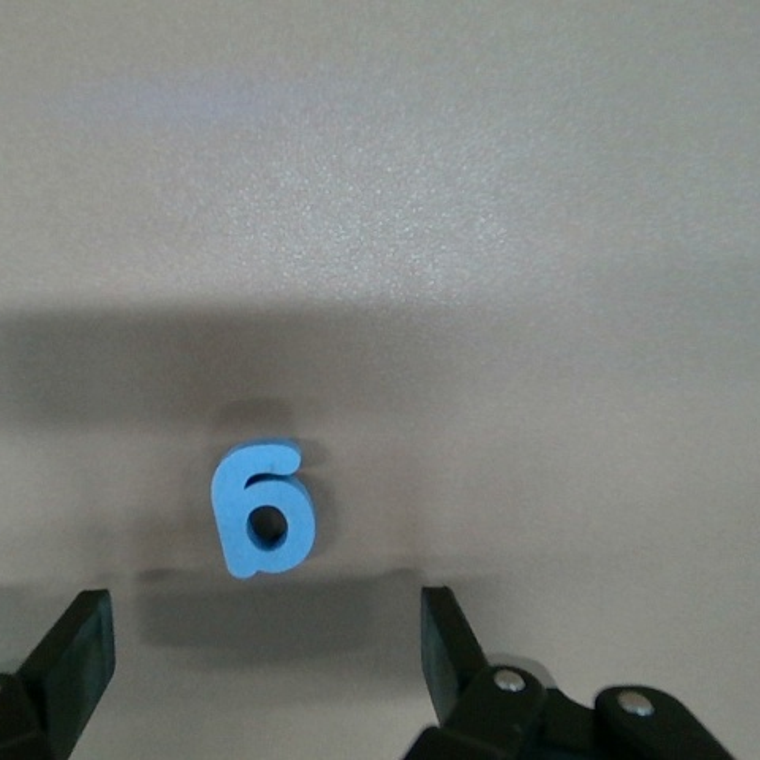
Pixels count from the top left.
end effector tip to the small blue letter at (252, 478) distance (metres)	0.039
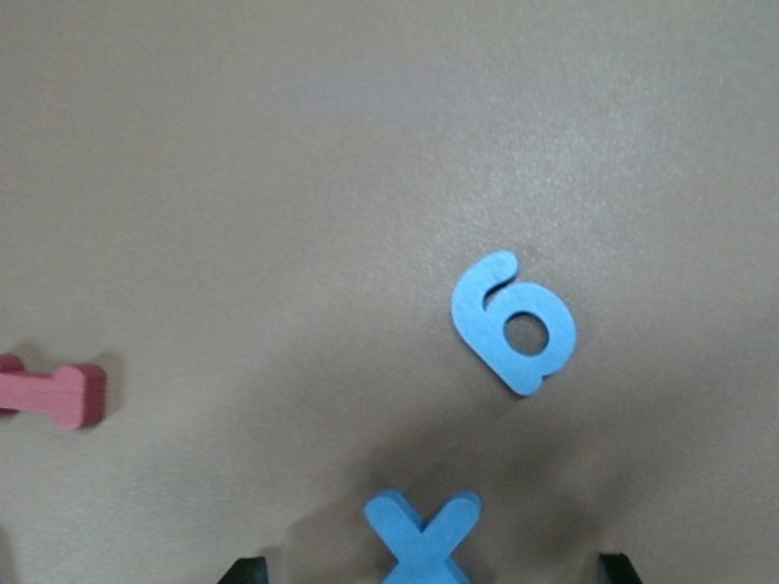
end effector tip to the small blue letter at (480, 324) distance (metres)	0.073
